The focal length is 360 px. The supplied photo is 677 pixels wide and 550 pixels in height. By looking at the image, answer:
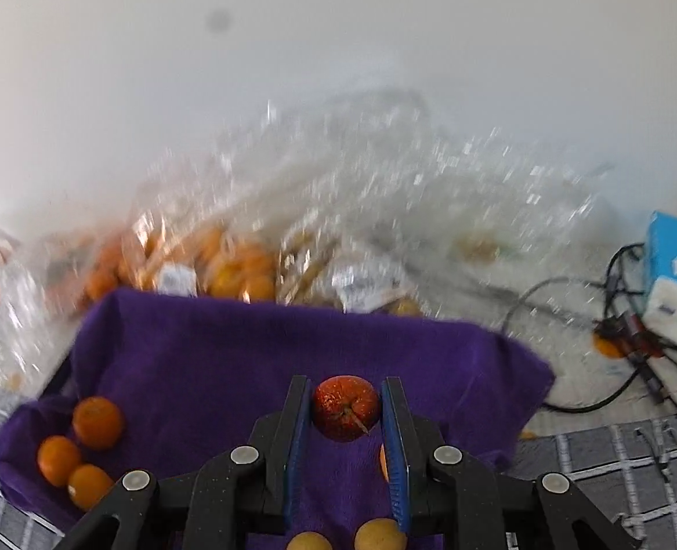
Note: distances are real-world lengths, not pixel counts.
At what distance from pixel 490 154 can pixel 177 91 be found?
0.294 meters

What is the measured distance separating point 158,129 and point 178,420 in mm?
289

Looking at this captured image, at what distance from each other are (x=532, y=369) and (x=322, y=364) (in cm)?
14.4

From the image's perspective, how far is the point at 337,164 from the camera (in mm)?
300

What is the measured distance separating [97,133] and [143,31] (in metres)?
0.139

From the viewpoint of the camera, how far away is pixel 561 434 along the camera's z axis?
0.176 metres

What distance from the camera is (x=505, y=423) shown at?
0.178 meters

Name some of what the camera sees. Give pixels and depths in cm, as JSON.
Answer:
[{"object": "purple towel", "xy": [235, 360], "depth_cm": 25.9}, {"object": "small reddish fruit", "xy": [345, 409], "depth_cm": 10.3}]

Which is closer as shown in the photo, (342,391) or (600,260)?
(342,391)

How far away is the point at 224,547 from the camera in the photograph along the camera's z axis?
4.8 cm

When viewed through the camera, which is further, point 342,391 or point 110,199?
point 110,199

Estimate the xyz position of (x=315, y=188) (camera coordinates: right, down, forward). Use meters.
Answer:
(-0.021, -0.077, 0.309)

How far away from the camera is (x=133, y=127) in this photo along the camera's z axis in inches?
12.74

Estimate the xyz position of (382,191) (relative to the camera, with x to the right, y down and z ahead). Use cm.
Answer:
(3.6, -6.8, 28.4)

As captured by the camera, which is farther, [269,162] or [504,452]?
[269,162]

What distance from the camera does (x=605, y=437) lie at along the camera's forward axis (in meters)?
0.162

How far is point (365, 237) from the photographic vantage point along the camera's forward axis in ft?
0.925

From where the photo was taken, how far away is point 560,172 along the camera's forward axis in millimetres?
203
